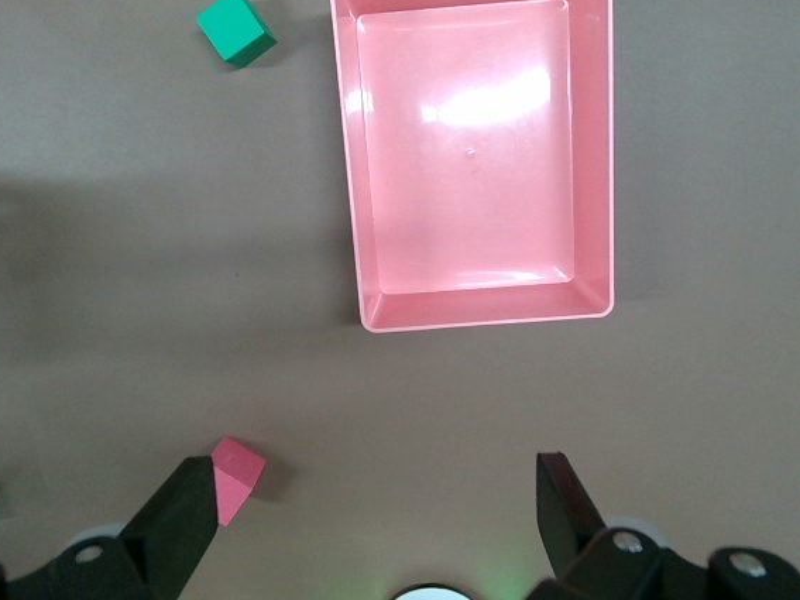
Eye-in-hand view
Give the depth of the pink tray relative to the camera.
Approximately 56 cm

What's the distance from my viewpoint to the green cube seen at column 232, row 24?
Approximately 51 cm

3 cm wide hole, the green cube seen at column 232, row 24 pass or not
No

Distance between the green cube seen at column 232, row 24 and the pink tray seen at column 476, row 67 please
Approximately 24 cm

